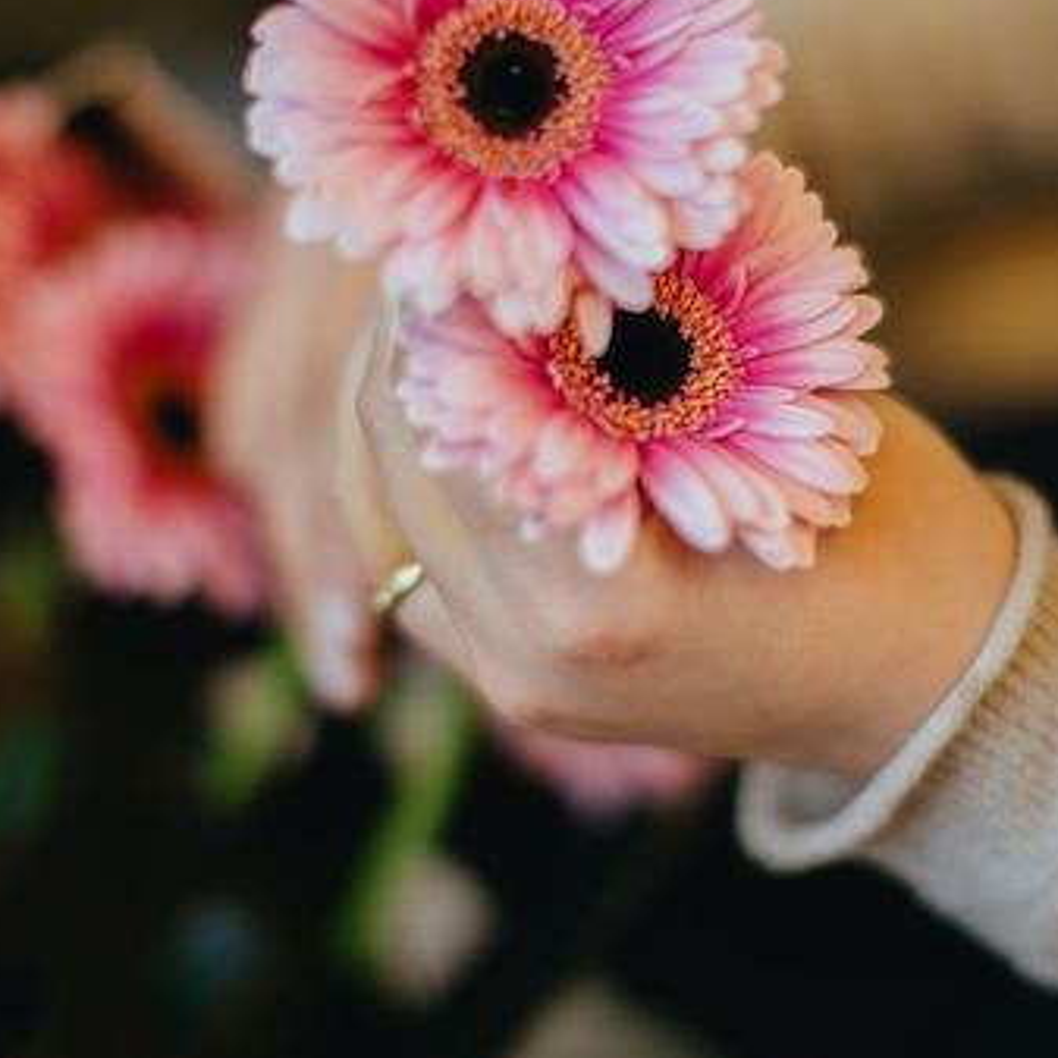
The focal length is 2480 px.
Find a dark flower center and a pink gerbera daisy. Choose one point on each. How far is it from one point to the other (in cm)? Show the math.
Dark flower center: at (651, 365), depth ≈ 40.6 cm
Pink gerbera daisy: at (510, 73), depth ≈ 40.1 cm
Offset across the image ≈ 5.2 cm
Depth offset = 40.6 - 40.1 = 0.5 cm
Total distance = sqrt(offset across the image^2 + depth offset^2) = sqrt(5.2^2 + 0.5^2) = 5.2 cm
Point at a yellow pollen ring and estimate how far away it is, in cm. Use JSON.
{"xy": [453, 92], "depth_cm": 39.9}
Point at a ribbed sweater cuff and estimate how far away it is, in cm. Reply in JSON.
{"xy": [1003, 733], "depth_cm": 44.7}
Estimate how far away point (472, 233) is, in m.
0.385
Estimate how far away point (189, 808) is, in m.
0.604
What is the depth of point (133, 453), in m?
0.585
